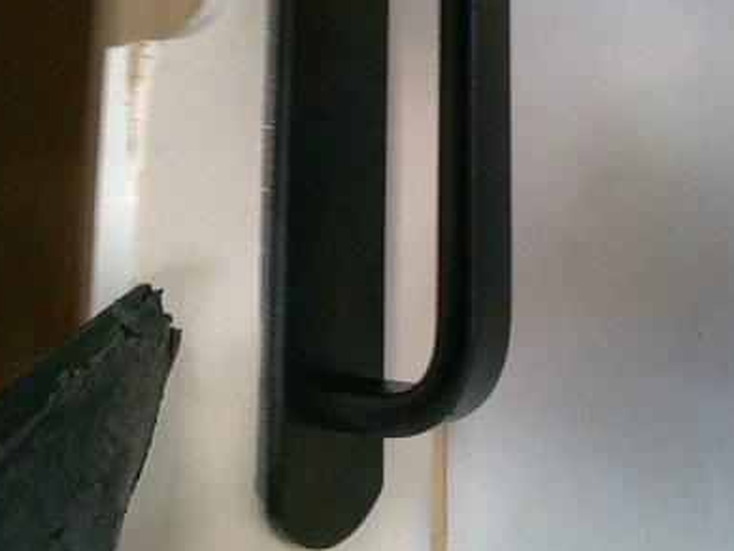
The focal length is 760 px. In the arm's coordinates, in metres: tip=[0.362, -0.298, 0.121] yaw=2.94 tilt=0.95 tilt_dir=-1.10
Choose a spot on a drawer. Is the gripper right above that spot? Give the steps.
Drawer: pixel (476, 91)
Going straight down, the gripper lands at: (472, 313)
Offset right in the picture ~ 0.004 m
Offset up in the picture ~ 0.029 m
Picture right, in the arm's axes = (cos(yaw), sin(yaw)) = (cos(2.94), sin(2.94)) = (-0.980, 0.200)
Picture up, in the arm's axes = (-sin(yaw), cos(yaw)) = (-0.200, -0.980)
Move = offset right * picture right + offset up * picture up = 0.004 * (-0.980, 0.200) + 0.029 * (-0.200, -0.980) = (-0.010, -0.028) m
New position = tip + move = (0.362, -0.298) + (-0.010, -0.028) = (0.352, -0.326) m
Length of the move = sqrt((-0.010)**2 + (-0.028)**2) = 0.030 m
Lined up (within 0.02 m)? 0.030 >= 0.02, so no
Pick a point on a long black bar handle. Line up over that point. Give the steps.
Long black bar handle: pixel (474, 53)
Going straight down, the gripper lands at: (472, 313)
Offset right in the picture ~ 0.004 m
Offset up in the picture ~ 0.035 m
Picture right, in the arm's axes = (cos(yaw), sin(yaw)) = (cos(2.94), sin(2.94)) = (-0.980, 0.200)
Picture up, in the arm's axes = (-sin(yaw), cos(yaw)) = (-0.200, -0.980)
Move = offset right * picture right + offset up * picture up = 0.004 * (-0.980, 0.200) + 0.035 * (-0.200, -0.980) = (-0.011, -0.034) m
New position = tip + move = (0.362, -0.298) + (-0.011, -0.034) = (0.351, -0.332) m
Length of the move = sqrt((-0.011)**2 + (-0.034)**2) = 0.036 m
Lined up to begin with (within 0.02 m)? 0.036 >= 0.02, so no
